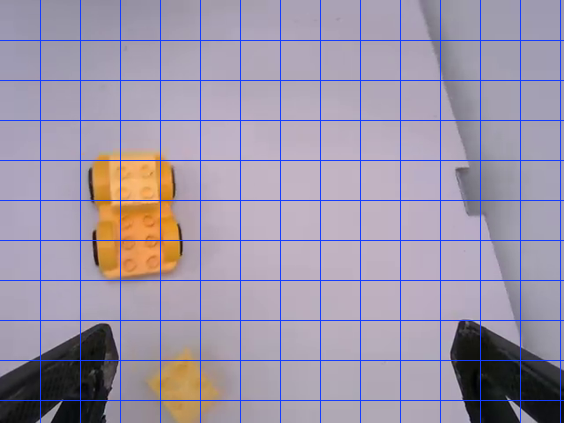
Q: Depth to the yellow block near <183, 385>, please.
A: 10 in
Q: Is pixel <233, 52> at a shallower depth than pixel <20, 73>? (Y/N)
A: N
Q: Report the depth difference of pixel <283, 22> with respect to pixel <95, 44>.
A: 4 in
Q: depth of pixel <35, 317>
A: 9 in
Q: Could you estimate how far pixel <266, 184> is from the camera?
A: 13 in
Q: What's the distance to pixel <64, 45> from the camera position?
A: 11 in
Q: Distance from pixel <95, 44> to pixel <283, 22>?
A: 8 in
